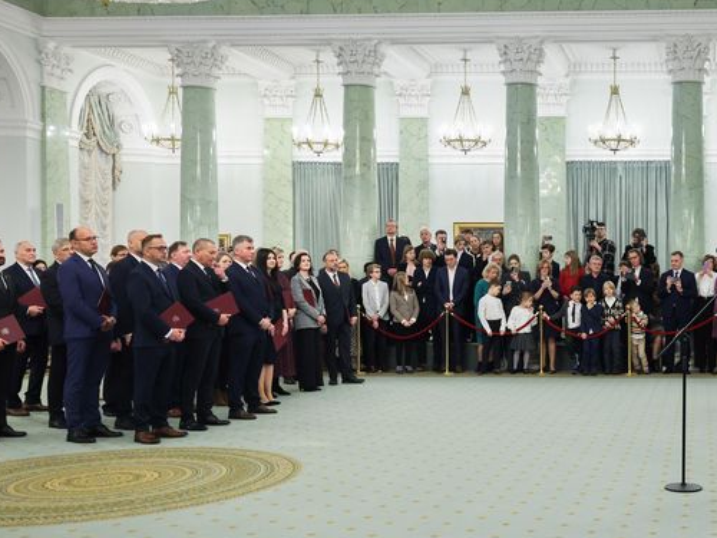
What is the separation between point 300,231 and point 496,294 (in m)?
9.95

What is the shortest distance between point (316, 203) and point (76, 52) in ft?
23.0

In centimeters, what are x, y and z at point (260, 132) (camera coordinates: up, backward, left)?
(314, -2569, 227)

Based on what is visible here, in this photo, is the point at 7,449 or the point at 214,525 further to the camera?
the point at 7,449

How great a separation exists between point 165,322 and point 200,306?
582 mm

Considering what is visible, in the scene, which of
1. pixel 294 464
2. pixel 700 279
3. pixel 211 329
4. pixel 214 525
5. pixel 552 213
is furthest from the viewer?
pixel 552 213

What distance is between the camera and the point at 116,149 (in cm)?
2406

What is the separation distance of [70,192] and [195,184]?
3.75 m

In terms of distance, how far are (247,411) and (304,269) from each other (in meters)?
2.77

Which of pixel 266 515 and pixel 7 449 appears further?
pixel 7 449

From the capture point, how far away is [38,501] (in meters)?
7.58

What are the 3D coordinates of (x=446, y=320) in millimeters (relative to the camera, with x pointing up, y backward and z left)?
(-777, -16633, -1327)

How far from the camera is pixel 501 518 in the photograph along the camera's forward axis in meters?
6.95

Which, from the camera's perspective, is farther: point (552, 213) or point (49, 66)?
point (552, 213)

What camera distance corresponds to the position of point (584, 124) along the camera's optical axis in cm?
2470

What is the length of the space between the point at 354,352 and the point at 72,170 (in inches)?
310

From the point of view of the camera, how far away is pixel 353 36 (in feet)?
60.8

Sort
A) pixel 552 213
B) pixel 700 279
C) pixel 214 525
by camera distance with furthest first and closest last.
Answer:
1. pixel 552 213
2. pixel 700 279
3. pixel 214 525

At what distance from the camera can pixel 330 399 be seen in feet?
43.6

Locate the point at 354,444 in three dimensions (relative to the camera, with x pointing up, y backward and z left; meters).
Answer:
(-1.57, -9.94, 0.03)

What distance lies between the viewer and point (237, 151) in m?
25.7

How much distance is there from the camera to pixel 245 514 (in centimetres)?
714

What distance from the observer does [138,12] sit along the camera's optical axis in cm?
1894
